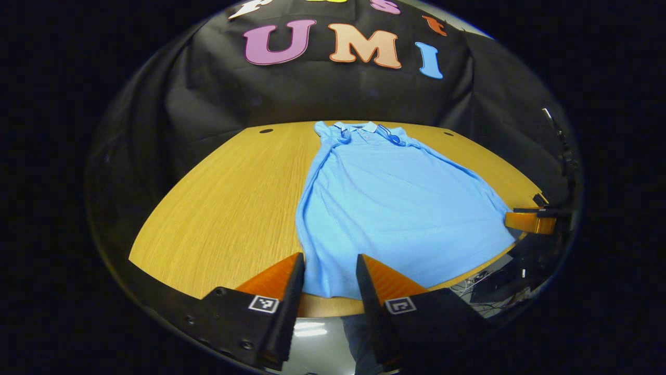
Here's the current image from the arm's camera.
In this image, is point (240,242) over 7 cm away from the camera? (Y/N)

Y

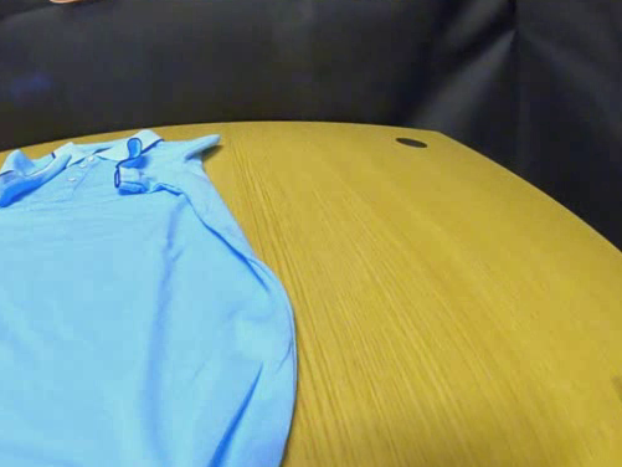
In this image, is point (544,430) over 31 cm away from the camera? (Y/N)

N

